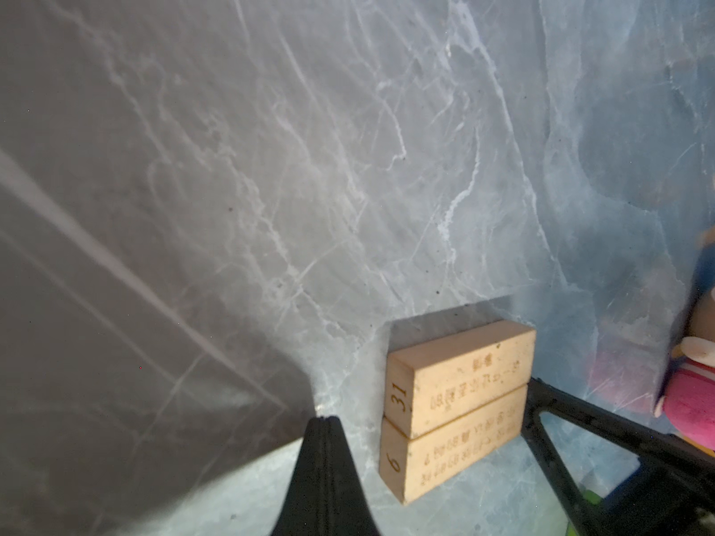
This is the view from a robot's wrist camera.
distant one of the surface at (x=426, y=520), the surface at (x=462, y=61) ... surface at (x=426, y=520)
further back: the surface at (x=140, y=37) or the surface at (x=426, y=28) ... surface at (x=426, y=28)
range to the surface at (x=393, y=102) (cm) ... 9.7
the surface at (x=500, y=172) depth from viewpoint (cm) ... 13.5
